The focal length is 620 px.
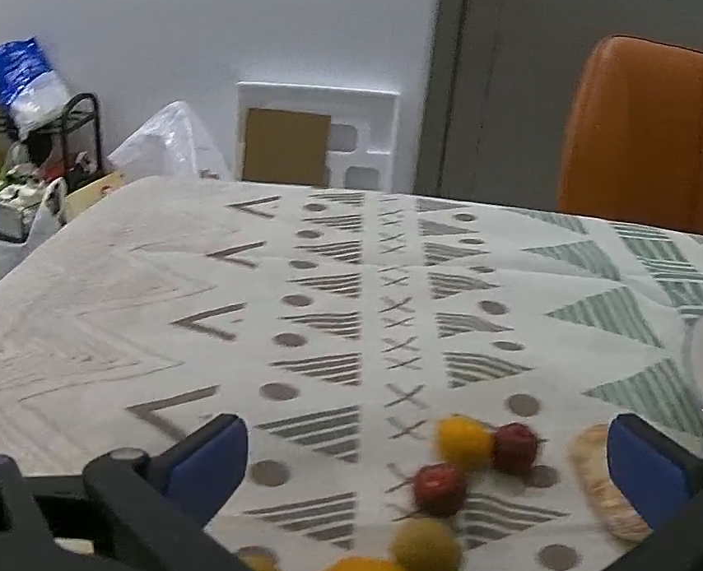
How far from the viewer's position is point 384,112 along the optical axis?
1.685 metres

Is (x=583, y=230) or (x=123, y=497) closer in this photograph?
(x=123, y=497)

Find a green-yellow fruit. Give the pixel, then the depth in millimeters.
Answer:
[429,548], 215 millimeters

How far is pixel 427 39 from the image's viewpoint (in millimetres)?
1590

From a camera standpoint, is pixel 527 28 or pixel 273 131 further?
pixel 273 131

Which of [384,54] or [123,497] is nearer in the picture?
[123,497]

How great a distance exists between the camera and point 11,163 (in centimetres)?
168.6

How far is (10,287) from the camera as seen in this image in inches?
14.95

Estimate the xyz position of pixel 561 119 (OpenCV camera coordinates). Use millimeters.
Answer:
(596, -481, 1648)

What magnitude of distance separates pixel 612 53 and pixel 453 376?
58.4cm

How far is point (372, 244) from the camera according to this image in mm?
463

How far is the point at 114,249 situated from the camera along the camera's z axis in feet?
1.431

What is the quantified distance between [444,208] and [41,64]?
1.683 meters

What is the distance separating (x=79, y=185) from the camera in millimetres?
1743

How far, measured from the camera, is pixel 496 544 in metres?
0.239

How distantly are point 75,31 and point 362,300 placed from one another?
174.2cm

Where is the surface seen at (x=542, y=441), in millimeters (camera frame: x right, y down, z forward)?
(95, 80, 292)

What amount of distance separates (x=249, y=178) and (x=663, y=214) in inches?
49.99
